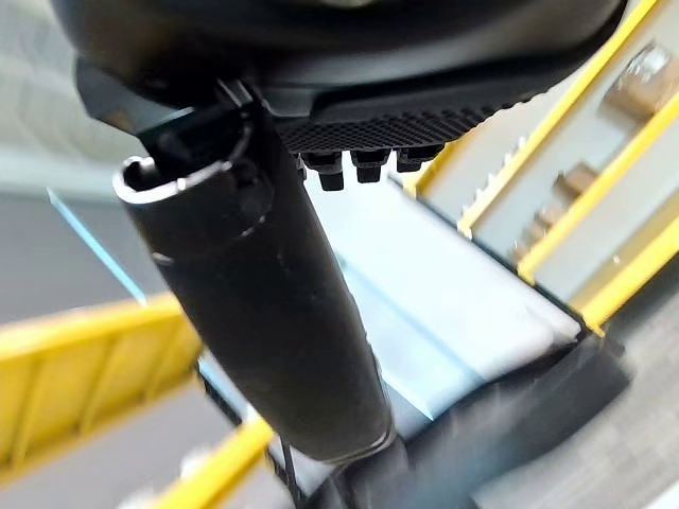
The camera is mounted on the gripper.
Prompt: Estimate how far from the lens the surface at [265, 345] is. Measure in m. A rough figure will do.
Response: approximately 0.07 m

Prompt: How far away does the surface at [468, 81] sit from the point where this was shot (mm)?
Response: approximately 61 mm

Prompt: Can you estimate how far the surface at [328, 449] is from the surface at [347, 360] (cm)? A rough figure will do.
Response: approximately 4 cm

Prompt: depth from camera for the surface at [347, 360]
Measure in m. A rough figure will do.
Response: approximately 0.08 m

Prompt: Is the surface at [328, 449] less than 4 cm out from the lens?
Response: no

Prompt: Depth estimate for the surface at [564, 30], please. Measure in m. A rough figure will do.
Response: approximately 0.05 m

